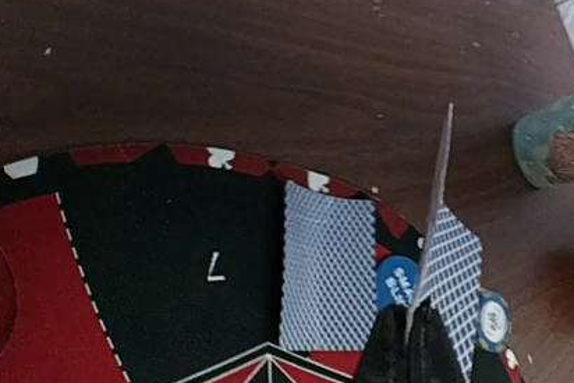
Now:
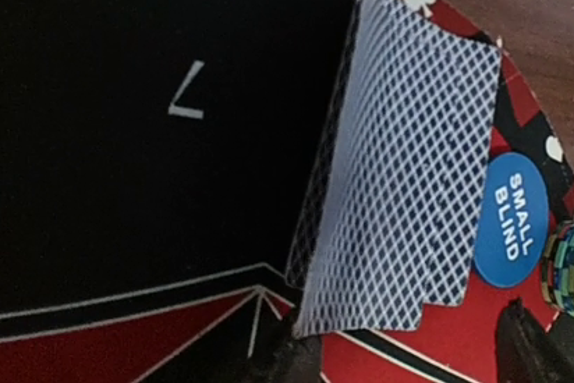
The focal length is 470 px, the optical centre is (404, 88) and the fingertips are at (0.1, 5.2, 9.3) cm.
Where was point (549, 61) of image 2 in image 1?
[415, 188]
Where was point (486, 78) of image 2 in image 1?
[367, 220]
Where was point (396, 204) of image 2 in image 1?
[326, 300]
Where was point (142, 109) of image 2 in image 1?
[195, 281]
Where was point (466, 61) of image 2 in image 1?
[352, 213]
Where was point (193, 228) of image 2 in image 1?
[231, 332]
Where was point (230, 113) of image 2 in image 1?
[236, 273]
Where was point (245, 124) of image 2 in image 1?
[244, 277]
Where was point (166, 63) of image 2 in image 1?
[201, 257]
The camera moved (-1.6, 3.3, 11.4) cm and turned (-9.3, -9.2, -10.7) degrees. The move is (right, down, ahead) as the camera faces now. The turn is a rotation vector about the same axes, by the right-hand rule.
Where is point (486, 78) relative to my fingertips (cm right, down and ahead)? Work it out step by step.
In image 1: (367, 220)
Lens distortion: small
With the camera's turn undone = (367, 220) rotated by (9.3, 9.2, 10.7) degrees = (426, 139)
Parallax in y = 139 - 78 = 61 px
Pixels from centre = 139 - 88 = 51 px
Depth = (focal length × move down - pixels from centre × move ahead) / parallax = (470 × 3.3 - 51 × 11.4) / 61 = (1551 - 581.4) / 61 = 969.6 / 61 = 15.9 cm
Right of the camera = (x - centre x) × depth / focal length = (486 - 404) × 15.9 / 470 = 2.8 cm
Down from the camera = (y - centre y) × depth / focal length = (78 - 88) × 15.9 / 470 = -0.3 cm
From the fingertips = (right, down, depth) - fingertips = (2.8, -0.3, 15.9) - (0.1, 5.2, 9.3) = (2.7, -5.5, 6.6) cm
Between the fingers? no
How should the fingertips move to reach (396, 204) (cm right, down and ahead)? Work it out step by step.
In image 1: (326, 300)
Lens distortion: too large to triangulate
Depth by eye ≈ 12.2 cm
Right of the camera = (x - centre x) × depth / focal length = (396 - 404) × 12.2 / 470 = -0.2 cm
Down from the camera = (y - centre y) × depth / focal length = (204 - 88) × 12.2 / 470 = 3.0 cm
From the fingertips = (right, down, depth) - fingertips = (-0.2, 3.0, 12.2) - (0.1, 5.2, 9.3) = (-0.3, -2.2, 2.9) cm
Between the fingers? no
